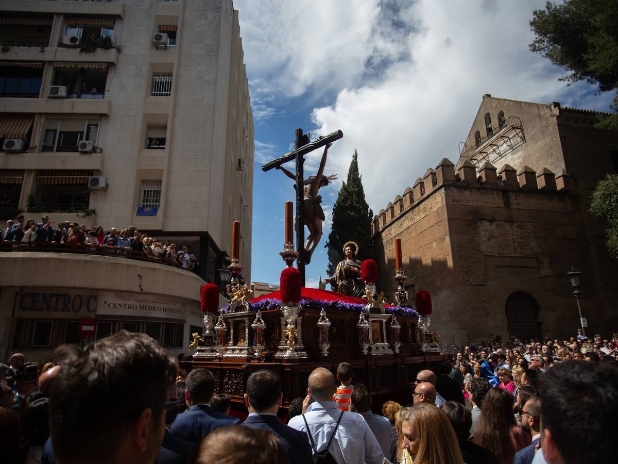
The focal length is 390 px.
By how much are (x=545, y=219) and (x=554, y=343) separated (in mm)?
10975

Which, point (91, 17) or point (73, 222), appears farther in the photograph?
point (91, 17)

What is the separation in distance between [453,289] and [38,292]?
68.0 feet

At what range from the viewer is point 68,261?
1619cm

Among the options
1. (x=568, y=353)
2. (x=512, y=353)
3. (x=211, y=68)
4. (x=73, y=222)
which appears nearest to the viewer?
(x=568, y=353)

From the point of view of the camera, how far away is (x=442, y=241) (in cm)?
2407

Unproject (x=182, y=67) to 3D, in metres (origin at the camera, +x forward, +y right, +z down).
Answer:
(24.08, -7.82, -10.14)

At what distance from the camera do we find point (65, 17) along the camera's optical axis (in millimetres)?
24549

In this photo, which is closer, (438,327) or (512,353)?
(512,353)

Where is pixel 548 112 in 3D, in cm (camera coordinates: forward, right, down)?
(2632, 1635, -816)

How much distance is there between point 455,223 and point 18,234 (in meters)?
22.4

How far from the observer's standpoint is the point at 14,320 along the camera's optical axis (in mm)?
16055

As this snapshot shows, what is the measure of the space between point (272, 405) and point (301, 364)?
4832 millimetres

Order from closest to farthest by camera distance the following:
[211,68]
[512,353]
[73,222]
1. [512,353]
2. [73,222]
3. [211,68]

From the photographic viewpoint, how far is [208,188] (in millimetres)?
22103

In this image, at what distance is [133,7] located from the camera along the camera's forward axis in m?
25.0

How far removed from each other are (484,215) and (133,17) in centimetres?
2545

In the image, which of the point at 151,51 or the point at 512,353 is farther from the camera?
the point at 151,51

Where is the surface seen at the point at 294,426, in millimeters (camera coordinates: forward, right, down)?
(3779, -141, 1888)

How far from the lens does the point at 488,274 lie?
76.4 feet

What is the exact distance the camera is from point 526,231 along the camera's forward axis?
24.5 m

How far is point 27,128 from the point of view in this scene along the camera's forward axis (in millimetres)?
22340

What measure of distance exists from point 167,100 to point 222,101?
384 cm
